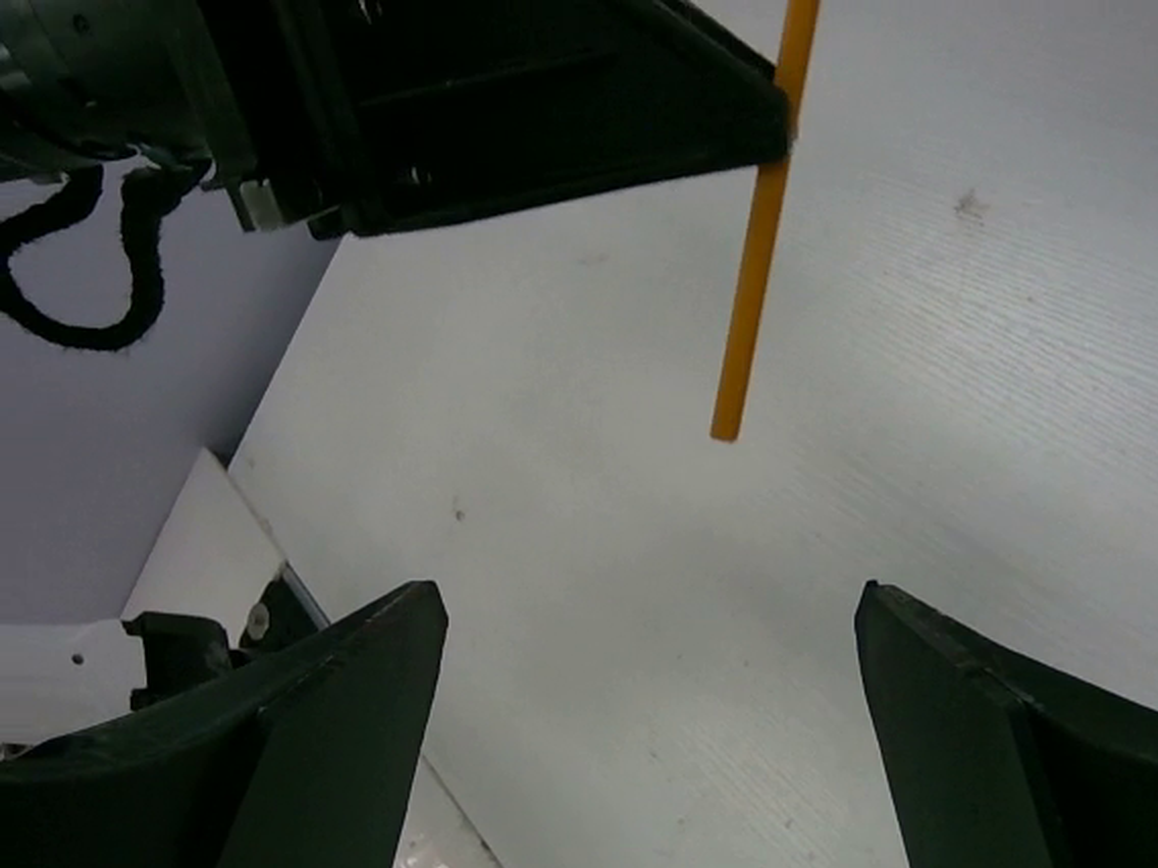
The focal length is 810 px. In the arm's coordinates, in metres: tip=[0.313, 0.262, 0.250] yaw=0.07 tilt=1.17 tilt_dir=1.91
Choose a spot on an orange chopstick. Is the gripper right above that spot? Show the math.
Orange chopstick: pixel (759, 239)
Spot straight below the gripper: (961, 644)
Offset right in the picture ≈ 0.020 m, after correcting for the viewing angle (in raw pixels, the point is left of the landing spot)
Offset up in the picture ≈ 0.074 m
Picture right, in the arm's axes = (cos(yaw), sin(yaw)) = (cos(0.07), sin(0.07)) = (0.998, 0.070)
Picture up, in the arm's axes = (-sin(yaw), cos(yaw)) = (-0.070, 0.998)
Move = offset right × picture right + offset up × picture up = 0.020 × (0.998, 0.070) + 0.074 × (-0.070, 0.998) = (0.015, 0.075) m
Target = tip + move = (0.313, 0.262) + (0.015, 0.075) = (0.328, 0.337) m
Length of the move = √(0.015² + 0.075²) = 0.076 m
Lined up (within 0.02 m)? 0.076 ≥ 0.02, so no
